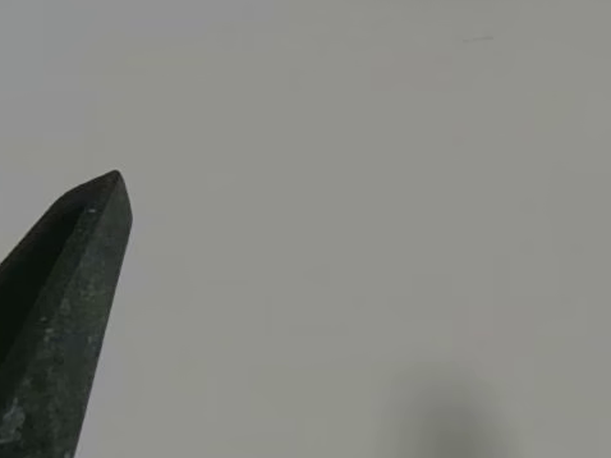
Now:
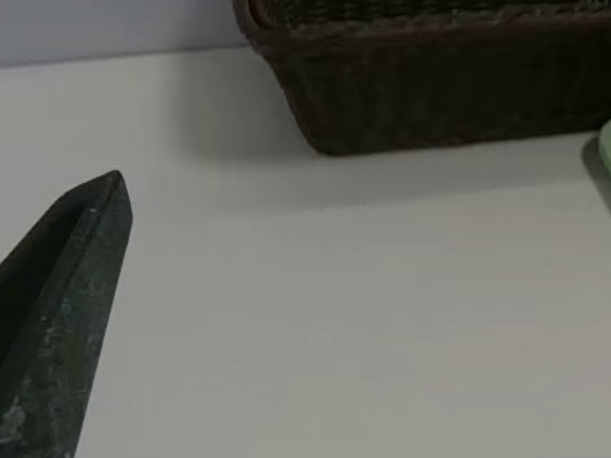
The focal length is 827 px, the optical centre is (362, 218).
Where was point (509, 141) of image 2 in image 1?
out of view
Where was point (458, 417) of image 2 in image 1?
[574, 84]
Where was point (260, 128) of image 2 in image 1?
out of view
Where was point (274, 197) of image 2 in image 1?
out of view
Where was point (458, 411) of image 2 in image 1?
[574, 79]
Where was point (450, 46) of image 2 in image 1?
out of view
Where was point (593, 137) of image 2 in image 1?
out of view
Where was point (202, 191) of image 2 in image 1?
out of view
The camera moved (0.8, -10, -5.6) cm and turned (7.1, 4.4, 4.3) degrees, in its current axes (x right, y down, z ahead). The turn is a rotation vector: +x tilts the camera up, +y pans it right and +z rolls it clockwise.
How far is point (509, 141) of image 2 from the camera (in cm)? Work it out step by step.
In image 1: out of view, so can't triangulate
Depth by eye ≈ 51.2 cm
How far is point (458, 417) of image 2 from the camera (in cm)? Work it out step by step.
In image 1: (574, 84)
Lens distortion: small
With the camera's turn undone = (574, 84) rotated by (-7.1, -4.4, -4.3) degrees = (499, 176)
Shift in y = 176 - 417 = -241 px
Pixels from centre = 176 - 218 = -42 px
Depth = (focal length * move down - pixels from centre * move ahead) / shift = (827 * (-10) - (-42) * (-5.6)) / (-241) = (-8270 - 235.2) / (-241) = -8505.2 / (-241) = 35.3 cm
